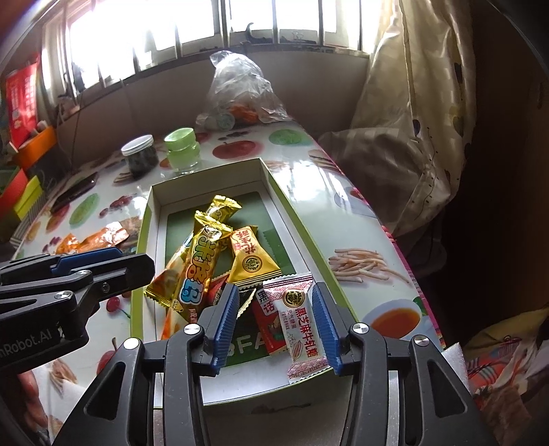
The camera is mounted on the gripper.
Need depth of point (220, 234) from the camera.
Roughly 6.9 inches.
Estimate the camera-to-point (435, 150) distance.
Roughly 14.6 inches.
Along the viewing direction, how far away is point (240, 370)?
Roughly 5.0 inches.
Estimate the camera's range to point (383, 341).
Roughly 2.6 inches.
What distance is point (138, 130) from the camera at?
Roughly 19.9 inches.
